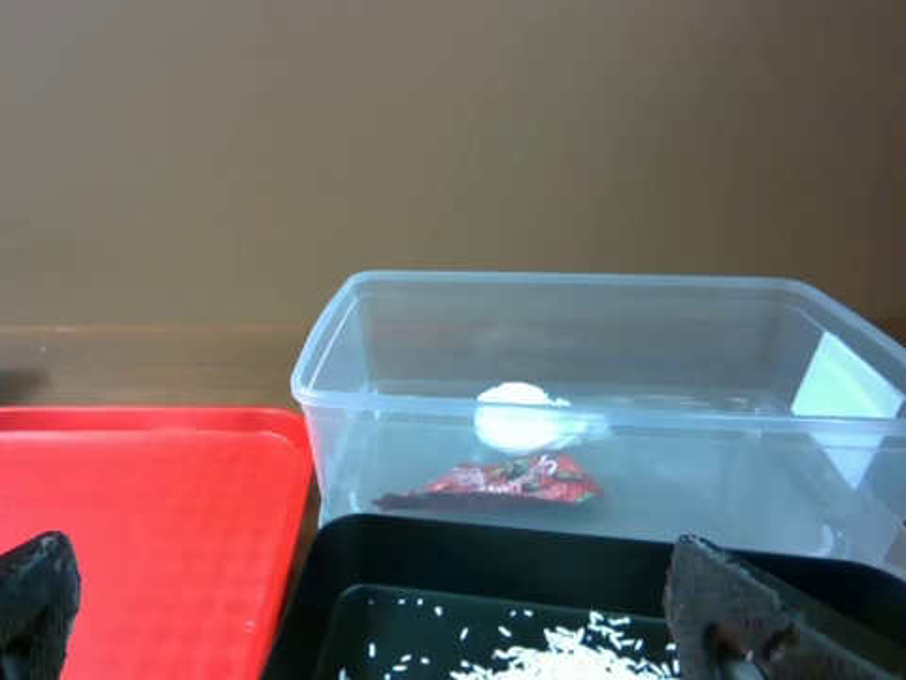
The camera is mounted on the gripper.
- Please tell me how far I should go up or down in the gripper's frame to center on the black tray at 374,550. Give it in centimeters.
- 15.7cm down
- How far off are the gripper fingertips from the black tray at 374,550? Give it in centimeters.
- 23.0cm
